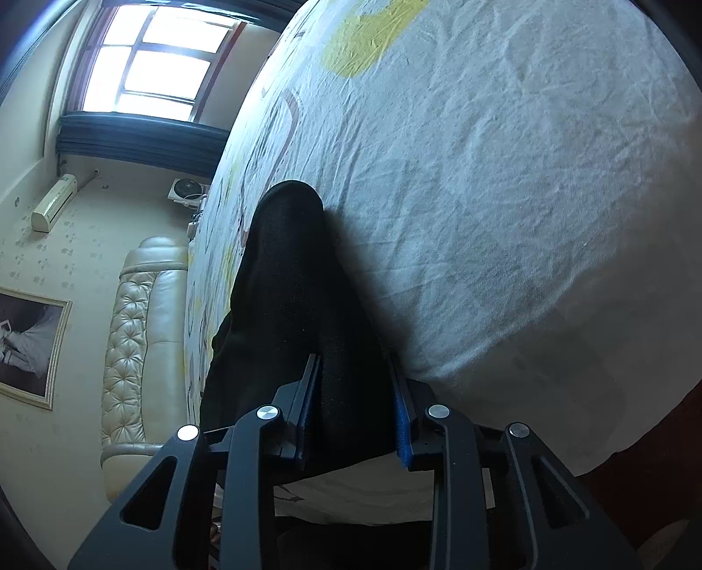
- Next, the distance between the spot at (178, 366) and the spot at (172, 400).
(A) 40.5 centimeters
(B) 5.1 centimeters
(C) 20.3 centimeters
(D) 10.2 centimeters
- C
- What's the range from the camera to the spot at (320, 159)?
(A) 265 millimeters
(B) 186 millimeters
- B
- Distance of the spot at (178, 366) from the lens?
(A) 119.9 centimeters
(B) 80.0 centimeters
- A
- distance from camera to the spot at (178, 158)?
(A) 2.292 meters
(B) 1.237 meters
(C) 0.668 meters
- A
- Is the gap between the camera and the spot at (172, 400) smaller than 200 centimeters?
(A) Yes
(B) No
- A
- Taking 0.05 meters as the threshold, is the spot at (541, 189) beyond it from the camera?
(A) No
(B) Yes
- B
